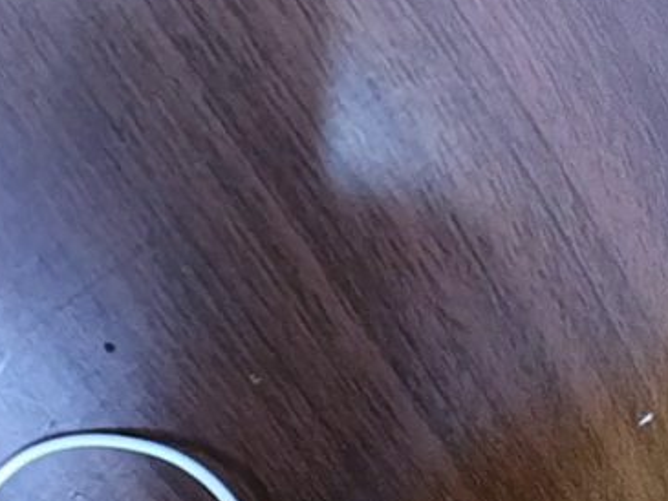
Query: Report the depth value at point x=286, y=273.
Result: 8.9 centimetres
Query: What distance is point x=506, y=266 from the camera at?
Result: 9.4 centimetres
Query: Estimate depth: point x=361, y=330.
Result: 9.2 centimetres
Query: Can you tell how far point x=403, y=33 is from the camera?
Result: 8.5 centimetres
Query: How far away from the viewer does point x=407, y=353 sit?
Result: 9.4 centimetres
Query: What's the distance to point x=370, y=419 from the camera position?
Result: 9.5 centimetres
Query: Next, the distance between point x=286, y=273 and point x=403, y=33.
Result: 3.8 centimetres
